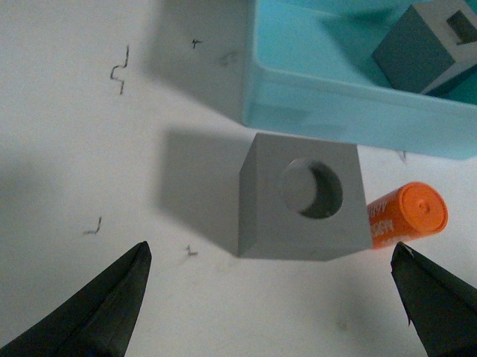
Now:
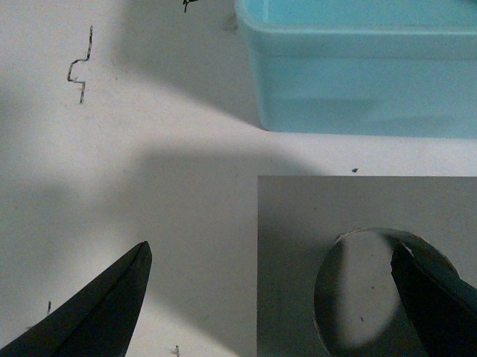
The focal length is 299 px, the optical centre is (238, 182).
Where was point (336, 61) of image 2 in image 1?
[292, 86]
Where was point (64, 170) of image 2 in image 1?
[109, 135]
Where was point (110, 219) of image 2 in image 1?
[144, 168]
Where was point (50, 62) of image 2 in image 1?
[97, 64]
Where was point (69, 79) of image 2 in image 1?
[112, 78]
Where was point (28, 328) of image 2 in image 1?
[85, 233]
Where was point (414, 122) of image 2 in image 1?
[326, 127]
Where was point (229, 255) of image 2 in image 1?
[221, 194]
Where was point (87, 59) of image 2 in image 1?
[125, 66]
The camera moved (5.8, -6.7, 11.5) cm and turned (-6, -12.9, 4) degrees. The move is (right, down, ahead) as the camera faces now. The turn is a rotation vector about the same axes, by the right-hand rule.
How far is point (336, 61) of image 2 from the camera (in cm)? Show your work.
In image 1: (292, 86)
Lens distortion: small
Corrected for the turn = (292, 86) rotated by (6, 12.9, -4) degrees = (361, 35)
Parallax in y = 35 − 61 = -26 px
Pixels from centre = 35 − 182 = -147 px
Depth = (focal length × move down − pixels from centre × move ahead) / parallax = (299 × (-6.7) − (-147) × 11.5) / (-26) = (-2003.3 − (-1690.5)) / (-26) = -312.8 / (-26) = 12.0 cm
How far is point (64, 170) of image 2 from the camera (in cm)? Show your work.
In image 1: (109, 135)
Lens distortion: small
Corrected for the turn = (109, 135) rotated by (6, 12.9, -4) degrees = (177, 113)
Parallax in x = 177 − 64 = 113 px
Pixels from centre = 177 − 238 = -61 px
Depth = (focal length × move right − pixels from centre × move ahead) / parallax = (299 × 5.8 − (-61) × 11.5) / 113 = (1734.2 − (-701.5)) / 113 = 2435.7 / 113 = 21.6 cm
